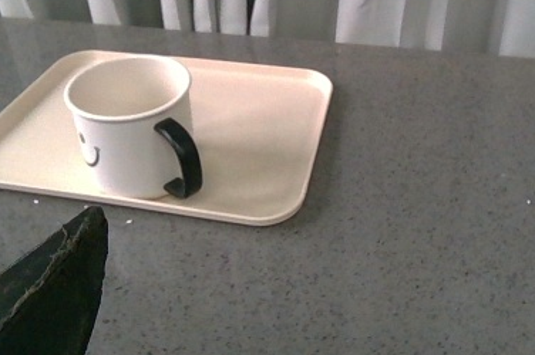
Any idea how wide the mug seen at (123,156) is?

Something like 82 mm.

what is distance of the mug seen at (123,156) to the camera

Somewhere near 420 mm.

